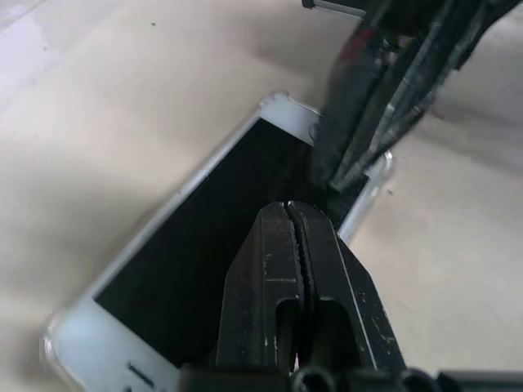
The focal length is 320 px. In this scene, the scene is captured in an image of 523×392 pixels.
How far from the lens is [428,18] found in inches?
3.68

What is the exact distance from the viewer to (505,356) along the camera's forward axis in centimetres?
9.5

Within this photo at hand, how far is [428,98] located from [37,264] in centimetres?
13.4

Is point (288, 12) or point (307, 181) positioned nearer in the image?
point (307, 181)

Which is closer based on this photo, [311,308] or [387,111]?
[311,308]

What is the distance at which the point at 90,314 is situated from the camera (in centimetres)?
9.6

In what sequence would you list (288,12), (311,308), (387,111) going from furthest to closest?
(288,12) → (387,111) → (311,308)

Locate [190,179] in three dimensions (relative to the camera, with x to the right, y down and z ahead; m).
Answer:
(-0.026, -0.007, 0.119)

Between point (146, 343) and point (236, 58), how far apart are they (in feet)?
0.40

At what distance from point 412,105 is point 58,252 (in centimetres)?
12.2

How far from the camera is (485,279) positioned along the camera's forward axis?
106 millimetres

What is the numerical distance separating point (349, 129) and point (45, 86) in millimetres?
136

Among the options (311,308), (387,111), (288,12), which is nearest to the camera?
(311,308)

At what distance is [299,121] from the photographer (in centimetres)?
13.0

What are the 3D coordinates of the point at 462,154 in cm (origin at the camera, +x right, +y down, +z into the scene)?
(8.1, -1.7, 12.9)

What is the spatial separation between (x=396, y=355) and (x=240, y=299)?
0.03m

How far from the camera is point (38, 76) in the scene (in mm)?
147

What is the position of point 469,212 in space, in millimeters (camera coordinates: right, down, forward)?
(76, 6, 116)

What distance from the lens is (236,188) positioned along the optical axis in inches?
4.64

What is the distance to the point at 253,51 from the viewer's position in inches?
5.92

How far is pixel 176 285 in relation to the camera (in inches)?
3.95

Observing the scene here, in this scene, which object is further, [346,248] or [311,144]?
[311,144]

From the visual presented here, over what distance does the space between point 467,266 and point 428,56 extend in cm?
7.0
